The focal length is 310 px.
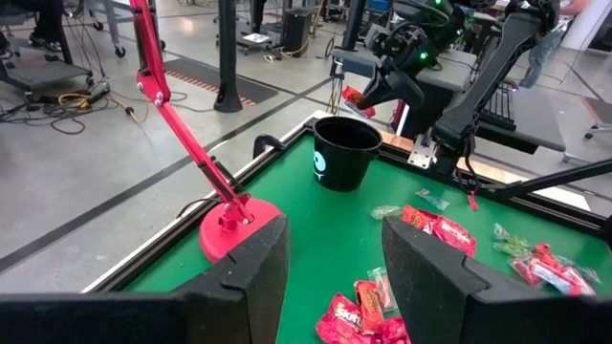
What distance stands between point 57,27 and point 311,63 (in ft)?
9.123

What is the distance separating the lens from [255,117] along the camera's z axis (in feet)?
9.138

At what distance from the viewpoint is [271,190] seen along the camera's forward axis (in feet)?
2.107

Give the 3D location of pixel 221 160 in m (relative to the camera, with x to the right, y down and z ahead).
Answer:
(-0.609, -0.105, 2.161)

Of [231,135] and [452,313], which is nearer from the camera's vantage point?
[452,313]

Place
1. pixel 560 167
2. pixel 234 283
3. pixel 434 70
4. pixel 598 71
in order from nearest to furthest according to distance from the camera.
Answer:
pixel 234 283 → pixel 434 70 → pixel 560 167 → pixel 598 71

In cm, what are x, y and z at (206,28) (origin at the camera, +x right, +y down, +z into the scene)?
(-167.1, -239.1, 500.9)

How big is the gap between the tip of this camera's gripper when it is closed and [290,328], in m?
0.355

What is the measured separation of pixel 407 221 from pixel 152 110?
8.600ft

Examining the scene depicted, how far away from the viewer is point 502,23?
60.1cm

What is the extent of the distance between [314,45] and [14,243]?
4464mm

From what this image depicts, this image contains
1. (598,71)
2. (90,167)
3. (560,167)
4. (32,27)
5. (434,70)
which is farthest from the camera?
(598,71)

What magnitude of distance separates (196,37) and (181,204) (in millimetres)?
3630

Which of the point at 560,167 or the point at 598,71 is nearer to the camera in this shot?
the point at 560,167

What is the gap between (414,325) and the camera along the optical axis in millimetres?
82

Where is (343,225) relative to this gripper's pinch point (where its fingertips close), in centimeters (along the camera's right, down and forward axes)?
(5.6, 7.7, 47.5)

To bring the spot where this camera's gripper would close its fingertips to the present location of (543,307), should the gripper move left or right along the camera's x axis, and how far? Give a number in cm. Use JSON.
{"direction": "right", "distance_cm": 2.3}

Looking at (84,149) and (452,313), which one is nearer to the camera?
(452,313)

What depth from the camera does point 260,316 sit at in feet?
0.219

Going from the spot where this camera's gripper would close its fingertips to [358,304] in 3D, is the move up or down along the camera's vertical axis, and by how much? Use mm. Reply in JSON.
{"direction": "down", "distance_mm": 170}

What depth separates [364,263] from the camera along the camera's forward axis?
1.695 ft

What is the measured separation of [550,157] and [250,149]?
9.013ft

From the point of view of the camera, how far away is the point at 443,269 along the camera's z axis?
68mm

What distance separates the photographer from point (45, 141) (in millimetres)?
2075

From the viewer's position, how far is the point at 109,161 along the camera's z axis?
198.9 cm

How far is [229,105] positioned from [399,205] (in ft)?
7.919

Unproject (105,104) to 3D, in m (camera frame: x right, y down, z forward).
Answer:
(-1.712, -0.594, 2.588)
